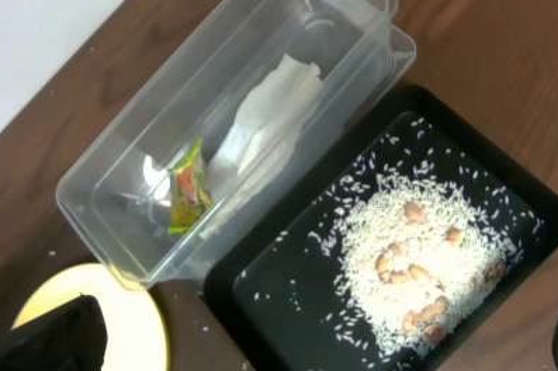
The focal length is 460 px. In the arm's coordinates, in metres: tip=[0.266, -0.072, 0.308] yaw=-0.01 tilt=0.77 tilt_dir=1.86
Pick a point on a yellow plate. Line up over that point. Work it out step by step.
Yellow plate: pixel (135, 361)
Where the gripper would land: (424, 319)
Gap right in the image: about -0.275 m
Gap up in the image: about -0.044 m
Image right, in the arm's axes = (cos(yaw), sin(yaw)) = (cos(-0.01), sin(-0.01)) = (1.000, -0.010)
Image up, in the arm's axes = (-sin(yaw), cos(yaw)) = (0.010, 1.000)
Move = gap right * image right + gap up * image up = -0.275 * (1.000, -0.010) + (-0.044) * (0.010, 1.000) = (-0.275, -0.041) m
New position = tip + move = (0.266, -0.072) + (-0.275, -0.041) = (-0.009, -0.113) m
Length of the move = sqrt((-0.275)^2 + (-0.041)^2) = 0.278 m
Already lined up (within 0.02 m)? 0.278 >= 0.02, so no
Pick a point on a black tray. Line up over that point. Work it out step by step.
Black tray: pixel (276, 266)
Where the gripper would land: (424, 319)
Gap right in the image: about -0.133 m
Gap up in the image: about 0.046 m
Image right, in the arm's axes = (cos(yaw), sin(yaw)) = (cos(-0.01), sin(-0.01)) = (1.000, -0.010)
Image up, in the arm's axes = (-sin(yaw), cos(yaw)) = (0.010, 1.000)
Move = gap right * image right + gap up * image up = -0.133 * (1.000, -0.010) + 0.046 * (0.010, 1.000) = (-0.133, 0.047) m
New position = tip + move = (0.266, -0.072) + (-0.133, 0.047) = (0.133, -0.025) m
Length of the move = sqrt((-0.133)^2 + 0.047^2) = 0.141 m
Already lined up (within 0.02 m)? 0.141 >= 0.02, so no
